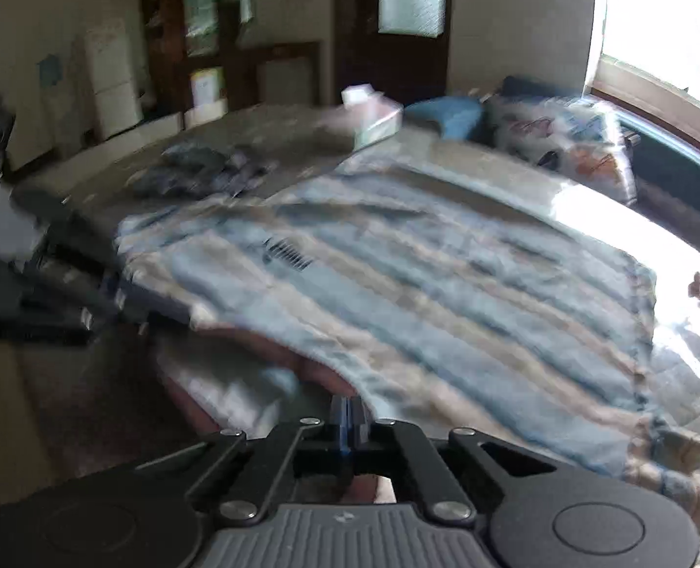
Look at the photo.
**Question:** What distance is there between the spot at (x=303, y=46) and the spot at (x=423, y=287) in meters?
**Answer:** 2.53 m

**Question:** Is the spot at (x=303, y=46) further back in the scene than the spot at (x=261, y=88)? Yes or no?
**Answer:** no

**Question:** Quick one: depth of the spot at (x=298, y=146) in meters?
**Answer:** 0.56 m

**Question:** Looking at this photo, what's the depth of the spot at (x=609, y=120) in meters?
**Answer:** 1.20 m

